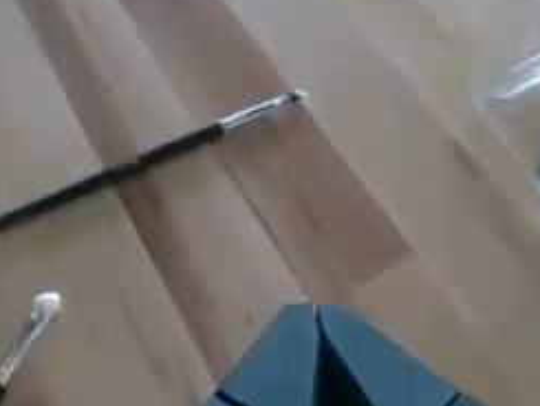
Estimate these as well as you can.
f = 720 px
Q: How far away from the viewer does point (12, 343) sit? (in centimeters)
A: 27 cm
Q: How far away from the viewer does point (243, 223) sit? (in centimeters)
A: 29 cm
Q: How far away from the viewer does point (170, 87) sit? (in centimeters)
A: 32 cm
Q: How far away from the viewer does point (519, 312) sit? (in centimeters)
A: 26 cm
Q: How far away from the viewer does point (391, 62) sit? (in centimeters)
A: 32 cm
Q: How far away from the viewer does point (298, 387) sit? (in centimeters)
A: 8 cm
